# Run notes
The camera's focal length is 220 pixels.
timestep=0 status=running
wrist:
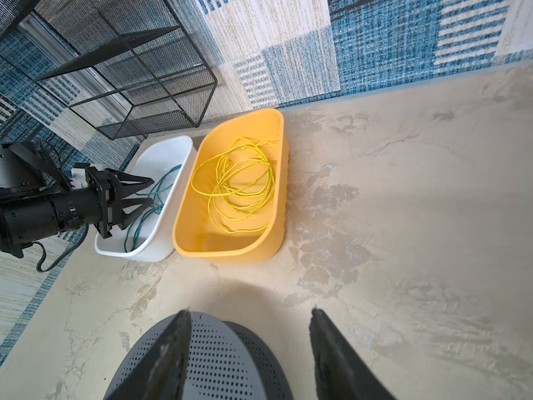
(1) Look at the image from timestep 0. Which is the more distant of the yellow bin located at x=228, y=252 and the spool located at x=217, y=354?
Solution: The yellow bin is farther.
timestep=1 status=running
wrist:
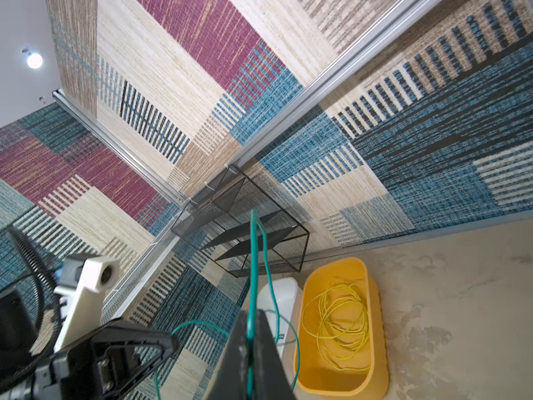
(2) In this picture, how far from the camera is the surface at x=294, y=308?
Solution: The depth is 55.2 cm.
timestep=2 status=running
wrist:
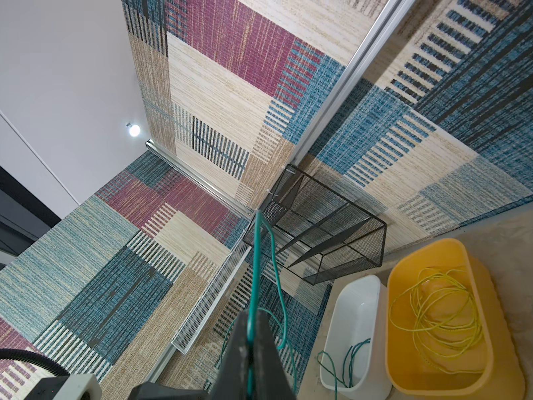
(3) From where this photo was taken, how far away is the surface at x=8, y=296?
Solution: It's roughly 60.2 cm from the lens.
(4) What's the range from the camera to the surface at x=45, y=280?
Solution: The depth is 64.6 cm.
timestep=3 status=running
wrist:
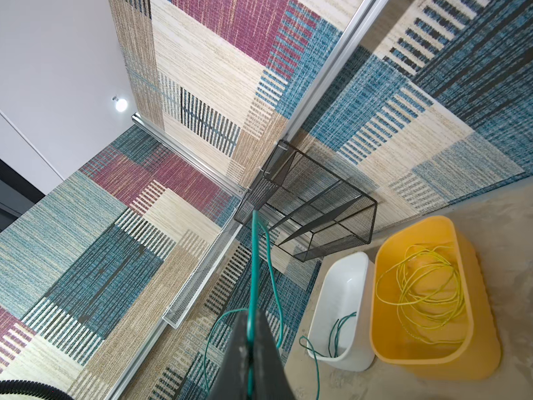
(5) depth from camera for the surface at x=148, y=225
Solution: Looks like 78.4 cm.
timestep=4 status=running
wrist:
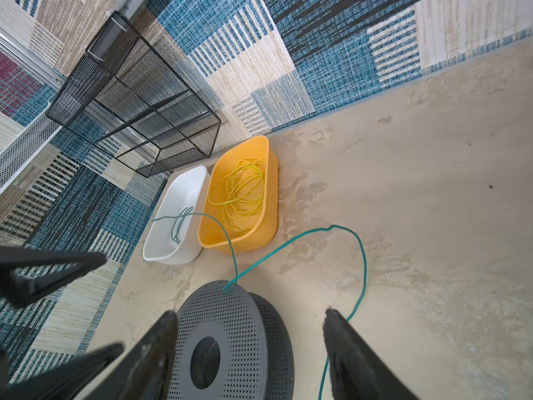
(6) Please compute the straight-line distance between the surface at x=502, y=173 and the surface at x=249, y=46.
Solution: Close to 46.2 cm.
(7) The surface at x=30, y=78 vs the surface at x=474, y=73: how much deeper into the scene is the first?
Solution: Close to 22.0 cm.
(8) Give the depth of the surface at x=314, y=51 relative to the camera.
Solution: Depth: 45.9 cm.
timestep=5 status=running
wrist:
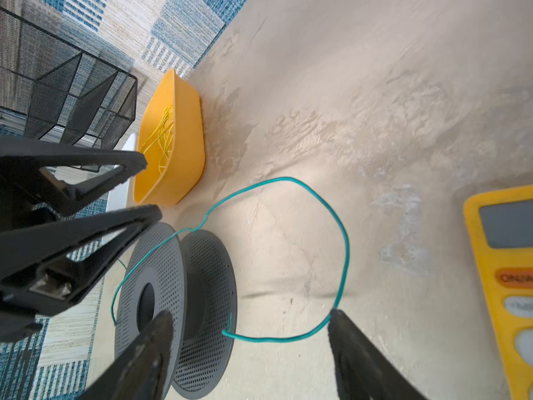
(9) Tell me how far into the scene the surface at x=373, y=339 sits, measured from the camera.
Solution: The surface at x=373, y=339 sits about 16.3 cm away.
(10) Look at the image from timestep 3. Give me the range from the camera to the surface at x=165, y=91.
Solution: 70.3 cm.
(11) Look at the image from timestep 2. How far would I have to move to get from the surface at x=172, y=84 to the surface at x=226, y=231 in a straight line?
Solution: Looks like 52.9 cm.
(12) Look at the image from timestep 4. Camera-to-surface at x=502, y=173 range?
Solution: The depth is 29.0 cm.
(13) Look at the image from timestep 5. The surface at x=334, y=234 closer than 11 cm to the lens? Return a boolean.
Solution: false
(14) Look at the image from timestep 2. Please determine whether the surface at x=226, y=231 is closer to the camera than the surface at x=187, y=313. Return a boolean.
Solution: false
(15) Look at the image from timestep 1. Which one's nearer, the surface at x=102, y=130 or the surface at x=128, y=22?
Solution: Looks like the surface at x=128, y=22.
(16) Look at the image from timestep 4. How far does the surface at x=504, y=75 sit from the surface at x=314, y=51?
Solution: My estimate is 29.4 cm.
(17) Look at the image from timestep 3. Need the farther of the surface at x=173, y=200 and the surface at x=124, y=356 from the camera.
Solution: The surface at x=173, y=200, I'd say.
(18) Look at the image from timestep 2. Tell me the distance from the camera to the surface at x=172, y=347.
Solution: Estimated at 66.9 cm.
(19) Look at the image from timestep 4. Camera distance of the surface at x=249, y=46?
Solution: Looks like 47.6 cm.
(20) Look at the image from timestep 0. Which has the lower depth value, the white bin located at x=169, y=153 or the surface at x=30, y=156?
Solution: That would be the surface at x=30, y=156.
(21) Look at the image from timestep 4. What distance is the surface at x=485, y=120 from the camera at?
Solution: Roughly 33.1 cm.
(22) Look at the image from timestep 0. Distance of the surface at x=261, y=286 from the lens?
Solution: I'd estimate 29.9 cm.
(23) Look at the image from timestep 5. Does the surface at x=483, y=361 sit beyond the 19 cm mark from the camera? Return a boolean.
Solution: false
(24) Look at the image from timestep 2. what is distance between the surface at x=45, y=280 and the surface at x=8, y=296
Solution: They're about 8.8 cm apart.
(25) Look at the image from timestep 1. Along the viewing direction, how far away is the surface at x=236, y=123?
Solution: That's 53.9 cm.
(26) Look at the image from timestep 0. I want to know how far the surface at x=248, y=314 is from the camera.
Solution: The camera is 28.7 cm from the surface at x=248, y=314.
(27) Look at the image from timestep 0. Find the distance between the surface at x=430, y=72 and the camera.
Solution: Depth: 38.6 cm.
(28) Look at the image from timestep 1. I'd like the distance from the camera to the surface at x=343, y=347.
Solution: I'd say 46.9 cm.
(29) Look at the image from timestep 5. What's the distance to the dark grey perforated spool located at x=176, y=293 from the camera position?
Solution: Close to 22.2 cm.
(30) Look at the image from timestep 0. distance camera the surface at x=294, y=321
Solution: 26.3 cm or so.
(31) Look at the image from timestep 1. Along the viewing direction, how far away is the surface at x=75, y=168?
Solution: Roughly 69.8 cm.
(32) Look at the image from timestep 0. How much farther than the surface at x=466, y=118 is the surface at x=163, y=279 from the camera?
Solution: 5.9 cm behind.
